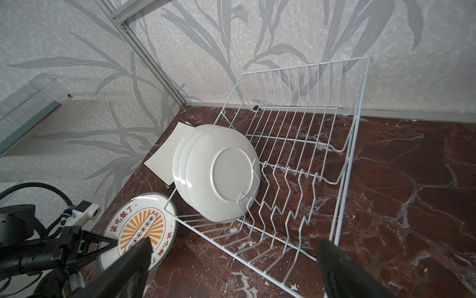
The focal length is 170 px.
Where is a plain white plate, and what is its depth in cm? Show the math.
Pixel: (220, 176)
Edges: (211, 220), (234, 130)
Apparent size = sqrt((234 - 211)^2 + (220 - 130)^2) = 93 px
Actual size: about 19.3 cm
Depth = focal length * actual size / apparent size = 170 * 19.3 / 93 = 35.3 cm
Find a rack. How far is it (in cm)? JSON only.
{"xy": [295, 108], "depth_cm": 52.3}
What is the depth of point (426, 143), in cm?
33.4
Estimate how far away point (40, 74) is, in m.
0.521
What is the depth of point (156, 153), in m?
0.654
